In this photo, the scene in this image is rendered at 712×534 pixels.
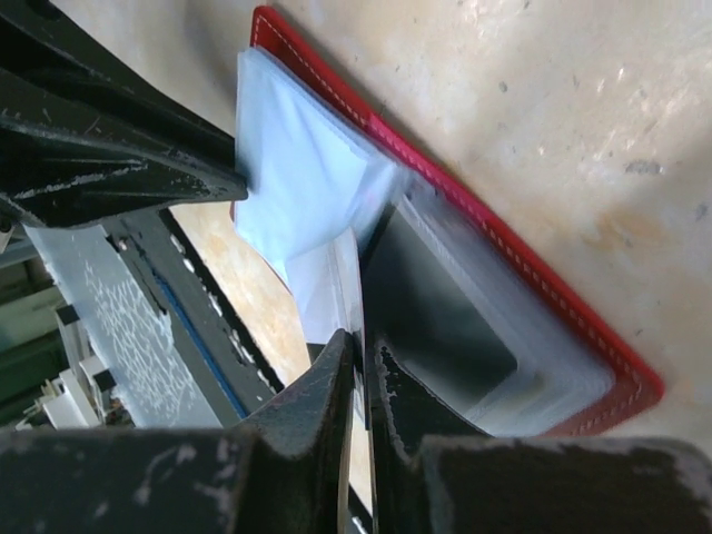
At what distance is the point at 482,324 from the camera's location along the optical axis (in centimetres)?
11.4

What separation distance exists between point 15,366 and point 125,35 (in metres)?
5.924

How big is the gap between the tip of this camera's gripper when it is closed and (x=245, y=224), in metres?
0.086

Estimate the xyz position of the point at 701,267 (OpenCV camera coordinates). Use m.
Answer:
(0.068, 0.000, 0.091)

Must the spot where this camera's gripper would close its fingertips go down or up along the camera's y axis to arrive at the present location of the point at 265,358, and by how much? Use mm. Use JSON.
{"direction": "down", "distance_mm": 31}

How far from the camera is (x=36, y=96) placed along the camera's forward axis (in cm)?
14.5

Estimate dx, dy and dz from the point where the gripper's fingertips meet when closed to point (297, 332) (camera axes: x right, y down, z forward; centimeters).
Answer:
(-3.0, 1.0, 8.4)

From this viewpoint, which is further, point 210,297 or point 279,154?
point 210,297

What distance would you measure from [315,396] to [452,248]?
50mm

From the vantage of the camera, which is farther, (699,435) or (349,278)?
(349,278)

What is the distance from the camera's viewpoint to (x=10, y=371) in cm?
498.2

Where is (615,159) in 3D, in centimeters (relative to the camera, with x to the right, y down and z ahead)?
(5.3, -2.2, 9.5)

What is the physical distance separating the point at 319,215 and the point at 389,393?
0.081 meters

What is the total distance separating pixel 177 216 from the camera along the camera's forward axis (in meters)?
0.294

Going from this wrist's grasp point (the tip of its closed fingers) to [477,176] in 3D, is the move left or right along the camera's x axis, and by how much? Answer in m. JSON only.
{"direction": "right", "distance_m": 0.029}

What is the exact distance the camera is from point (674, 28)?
0.262 feet

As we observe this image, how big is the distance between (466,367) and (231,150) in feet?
0.392

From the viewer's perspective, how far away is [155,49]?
0.231m

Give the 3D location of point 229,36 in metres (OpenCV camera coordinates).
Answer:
(-0.047, -0.086, 0.180)

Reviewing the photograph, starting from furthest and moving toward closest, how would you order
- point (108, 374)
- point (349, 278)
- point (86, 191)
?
point (108, 374) > point (86, 191) > point (349, 278)

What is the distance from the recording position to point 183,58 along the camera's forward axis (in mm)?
214

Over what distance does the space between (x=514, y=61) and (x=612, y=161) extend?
0.099 ft

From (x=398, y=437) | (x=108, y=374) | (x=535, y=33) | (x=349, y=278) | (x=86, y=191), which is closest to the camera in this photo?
(x=398, y=437)

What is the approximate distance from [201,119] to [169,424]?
1.475 feet

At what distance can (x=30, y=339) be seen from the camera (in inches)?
205.59

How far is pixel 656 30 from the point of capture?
0.082 m

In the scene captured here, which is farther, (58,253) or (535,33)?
(58,253)
